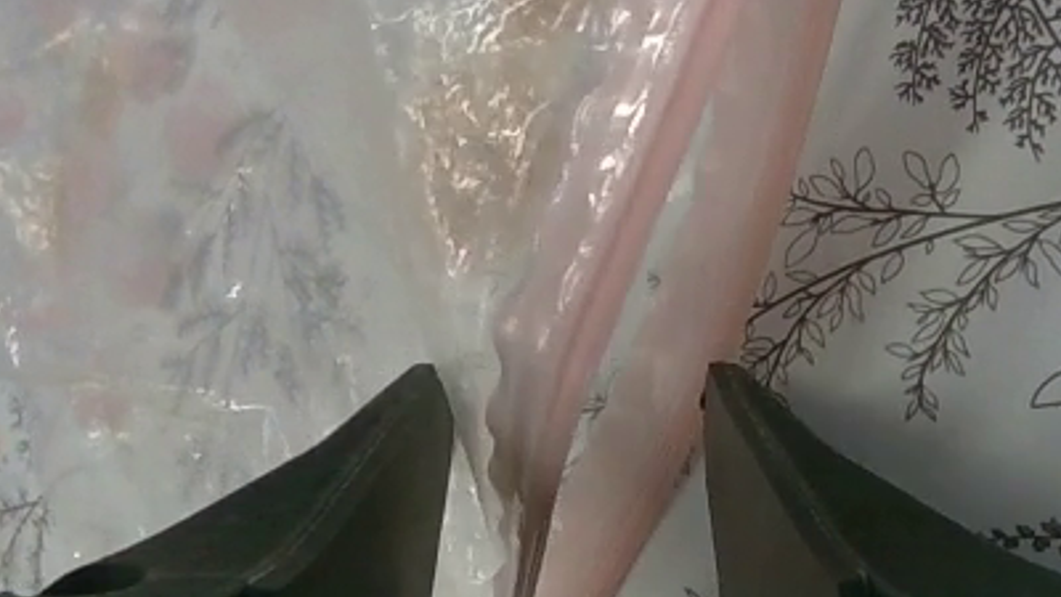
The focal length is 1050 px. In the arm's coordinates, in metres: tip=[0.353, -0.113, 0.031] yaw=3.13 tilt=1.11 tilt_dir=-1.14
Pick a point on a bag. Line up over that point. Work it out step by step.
Bag: at (285, 3)
Spot straight below the gripper: (659, 384)
Gap right in the picture ≈ -0.102 m
Gap up in the picture ≈ 0.081 m
Picture right, in the arm's axes = (cos(yaw), sin(yaw)) = (cos(3.13), sin(3.13)) = (-1.000, 0.012)
Picture up, in the arm's axes = (-sin(yaw), cos(yaw)) = (-0.012, -1.000)
Move = gap right * picture right + gap up * picture up = -0.102 * (-1.000, 0.012) + 0.081 * (-0.012, -1.000) = (0.101, -0.082) m
Goal = tip + move = (0.353, -0.113) + (0.101, -0.082) = (0.454, -0.195) m
Length of the move = sqrt(0.101^2 + (-0.082)^2) = 0.130 m
Lined up already (within 0.02 m)? 0.130 >= 0.02, so no
